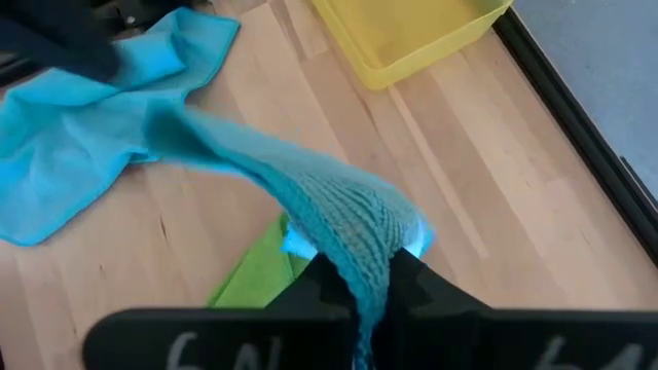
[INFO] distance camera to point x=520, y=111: 400 mm
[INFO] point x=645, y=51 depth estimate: 1281 mm
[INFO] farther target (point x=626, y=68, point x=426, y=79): point x=626, y=68
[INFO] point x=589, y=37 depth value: 1305 mm
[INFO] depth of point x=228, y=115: 432 mm
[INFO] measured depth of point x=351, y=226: 86 mm
